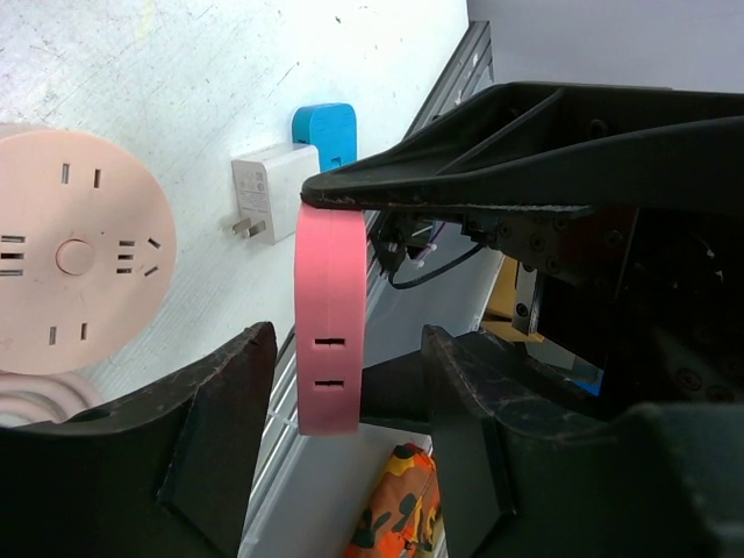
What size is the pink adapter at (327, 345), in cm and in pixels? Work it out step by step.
Actual span ~ 6.0 cm
Endpoints: (325, 433), (332, 210)
Span in the image = sqrt((332 - 325)**2 + (433 - 210)**2) = 223 px
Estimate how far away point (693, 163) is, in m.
0.091
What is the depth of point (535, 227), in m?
0.156
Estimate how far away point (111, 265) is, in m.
0.201
